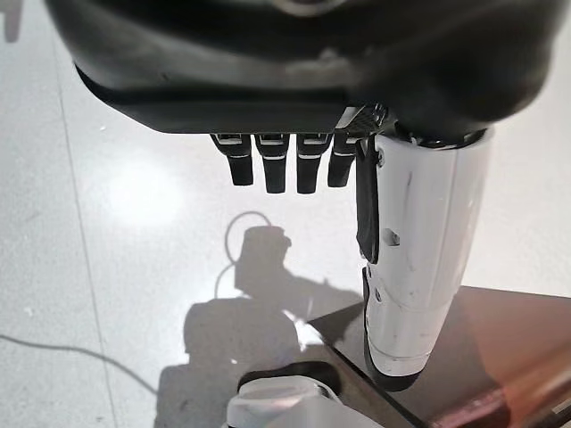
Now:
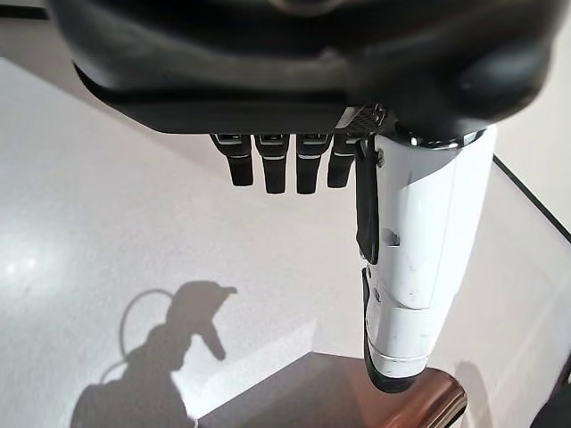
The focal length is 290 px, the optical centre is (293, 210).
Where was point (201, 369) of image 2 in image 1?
[309, 280]
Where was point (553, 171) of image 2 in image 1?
out of view
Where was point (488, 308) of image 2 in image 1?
out of view
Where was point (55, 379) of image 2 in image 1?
[188, 272]
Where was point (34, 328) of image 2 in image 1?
[168, 229]
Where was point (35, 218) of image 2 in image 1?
[159, 134]
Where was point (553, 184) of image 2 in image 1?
out of view
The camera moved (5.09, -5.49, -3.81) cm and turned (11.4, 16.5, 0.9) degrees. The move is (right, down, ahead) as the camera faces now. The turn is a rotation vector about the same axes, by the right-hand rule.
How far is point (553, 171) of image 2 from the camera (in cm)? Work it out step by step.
Match in image 1: out of view, so can't triangulate
Estimated depth ≈ 129.3 cm
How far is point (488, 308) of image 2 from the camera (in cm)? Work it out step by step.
Match in image 1: out of view, so can't triangulate
Estimated depth ≈ 93.5 cm
